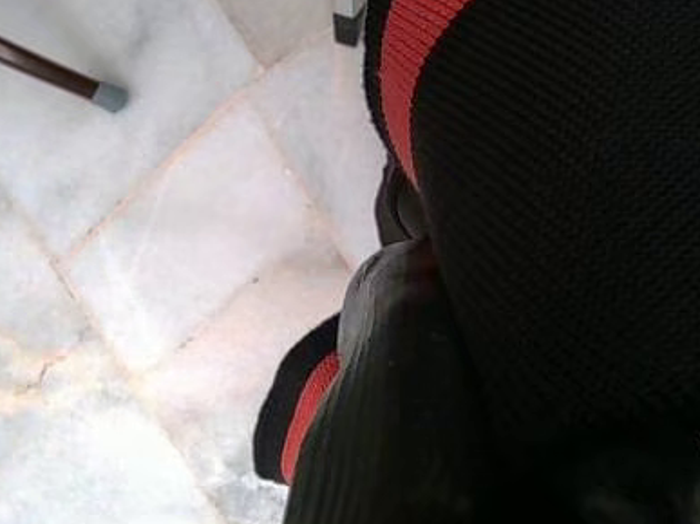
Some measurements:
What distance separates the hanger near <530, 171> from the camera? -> Not in this picture.
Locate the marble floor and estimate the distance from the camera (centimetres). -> <56, 335>, 75.5 centimetres
